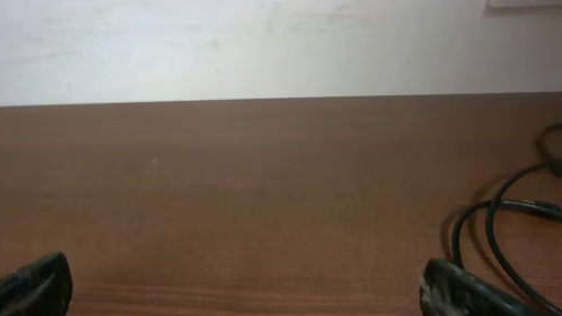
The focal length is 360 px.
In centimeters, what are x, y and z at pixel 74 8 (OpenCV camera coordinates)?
(-32.4, -23.6, 53.0)

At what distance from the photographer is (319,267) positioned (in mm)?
314

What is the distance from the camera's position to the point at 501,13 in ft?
1.86

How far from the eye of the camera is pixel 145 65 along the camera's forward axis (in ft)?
1.91

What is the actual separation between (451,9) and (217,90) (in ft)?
1.27

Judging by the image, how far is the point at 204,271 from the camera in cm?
30.8

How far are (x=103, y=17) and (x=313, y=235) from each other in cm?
47.0

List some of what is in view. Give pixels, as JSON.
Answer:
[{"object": "cables", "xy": [552, 210]}]

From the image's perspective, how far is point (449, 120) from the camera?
1.800 ft

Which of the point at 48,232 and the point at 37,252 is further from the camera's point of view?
the point at 48,232

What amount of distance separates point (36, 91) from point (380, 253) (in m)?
0.62

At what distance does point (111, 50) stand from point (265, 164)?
13.44 inches

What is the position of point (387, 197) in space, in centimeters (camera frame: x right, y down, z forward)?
(11.2, 4.2, 39.5)

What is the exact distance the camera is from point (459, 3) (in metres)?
0.56

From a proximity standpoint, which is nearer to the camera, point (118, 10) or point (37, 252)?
point (37, 252)

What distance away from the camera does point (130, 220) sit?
361mm

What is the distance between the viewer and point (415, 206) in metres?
0.38

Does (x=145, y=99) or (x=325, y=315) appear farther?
(x=145, y=99)
